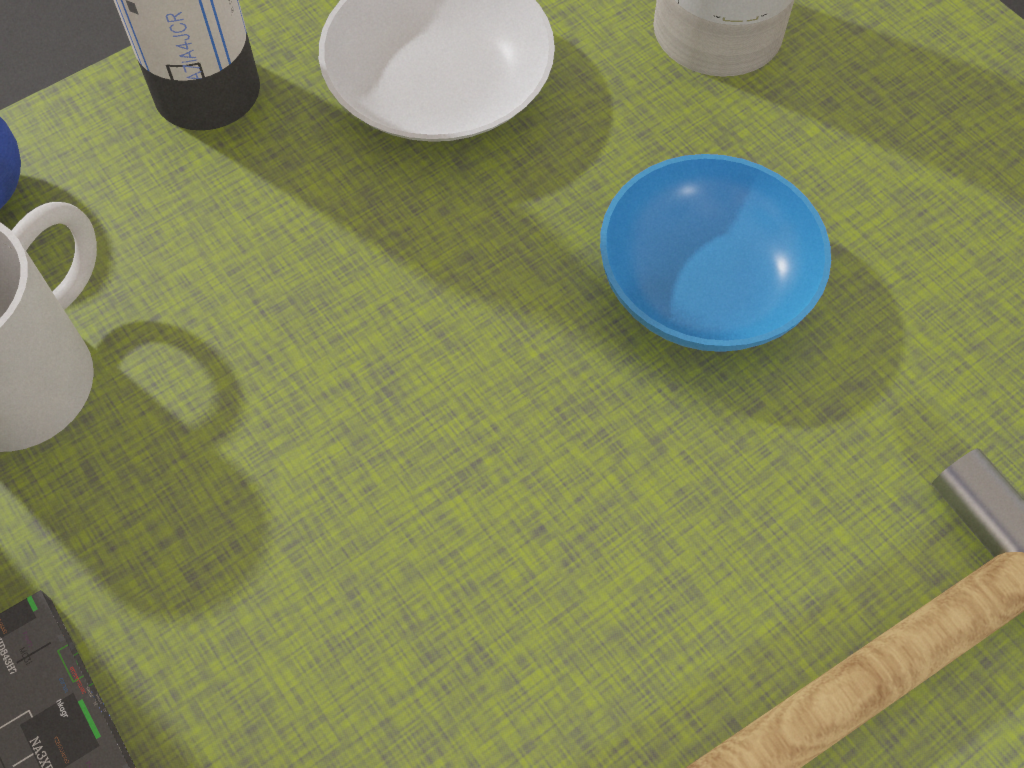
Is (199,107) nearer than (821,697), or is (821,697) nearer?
(821,697)

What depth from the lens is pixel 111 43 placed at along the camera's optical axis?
177.9 centimetres

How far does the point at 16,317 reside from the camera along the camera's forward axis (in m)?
0.492

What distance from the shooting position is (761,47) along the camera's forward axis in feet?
2.146

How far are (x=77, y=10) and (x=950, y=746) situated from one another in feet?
5.677

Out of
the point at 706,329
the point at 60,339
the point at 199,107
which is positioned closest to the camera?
the point at 60,339

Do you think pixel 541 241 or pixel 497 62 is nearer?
pixel 541 241

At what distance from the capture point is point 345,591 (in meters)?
0.526

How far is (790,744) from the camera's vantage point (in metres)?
0.472

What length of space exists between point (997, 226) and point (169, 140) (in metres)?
0.449

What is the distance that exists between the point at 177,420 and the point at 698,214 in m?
0.284

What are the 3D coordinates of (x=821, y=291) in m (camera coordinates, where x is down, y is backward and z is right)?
(-0.044, -0.563, 0.149)

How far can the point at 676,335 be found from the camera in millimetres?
551

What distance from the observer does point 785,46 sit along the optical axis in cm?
67.9

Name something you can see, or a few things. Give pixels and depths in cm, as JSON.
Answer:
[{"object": "bowl", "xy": [714, 252], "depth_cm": 60.7}]

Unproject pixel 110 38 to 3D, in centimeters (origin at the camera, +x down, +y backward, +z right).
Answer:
(-52.6, -178.4, -61.1)

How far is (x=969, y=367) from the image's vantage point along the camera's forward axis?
0.581m

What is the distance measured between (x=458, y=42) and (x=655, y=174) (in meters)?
0.156
